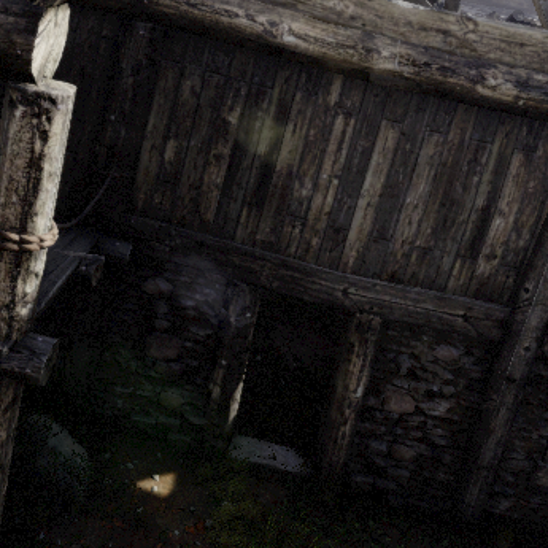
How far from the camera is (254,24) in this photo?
4.71 m

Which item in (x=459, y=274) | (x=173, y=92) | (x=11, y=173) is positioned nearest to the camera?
(x=11, y=173)

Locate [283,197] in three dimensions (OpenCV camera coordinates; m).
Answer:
(0.10, -0.85, 5.46)

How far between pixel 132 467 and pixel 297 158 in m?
3.95

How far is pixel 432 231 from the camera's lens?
18.5 feet

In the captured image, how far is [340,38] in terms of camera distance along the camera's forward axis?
482 cm

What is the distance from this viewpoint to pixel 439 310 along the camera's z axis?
5.91m

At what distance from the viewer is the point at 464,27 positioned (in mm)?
4876

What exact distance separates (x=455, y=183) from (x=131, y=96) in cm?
353

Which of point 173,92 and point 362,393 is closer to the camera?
point 173,92

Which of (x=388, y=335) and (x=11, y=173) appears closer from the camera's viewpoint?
(x=11, y=173)

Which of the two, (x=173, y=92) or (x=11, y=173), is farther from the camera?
(x=173, y=92)

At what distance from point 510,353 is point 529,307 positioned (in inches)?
22.5

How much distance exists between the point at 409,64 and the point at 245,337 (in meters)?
3.45

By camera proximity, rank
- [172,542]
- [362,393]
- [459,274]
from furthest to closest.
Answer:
1. [362,393]
2. [459,274]
3. [172,542]

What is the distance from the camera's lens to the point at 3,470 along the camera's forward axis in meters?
4.10

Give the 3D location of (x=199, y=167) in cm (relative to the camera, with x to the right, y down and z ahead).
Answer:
(-81, -116, 533)

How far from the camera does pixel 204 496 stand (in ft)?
19.9

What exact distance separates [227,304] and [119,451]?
2177 millimetres

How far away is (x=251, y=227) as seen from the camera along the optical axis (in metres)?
5.59

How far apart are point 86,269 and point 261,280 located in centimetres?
191

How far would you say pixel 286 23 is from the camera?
474 cm

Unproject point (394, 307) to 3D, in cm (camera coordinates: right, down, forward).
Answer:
(133, 33, 589)
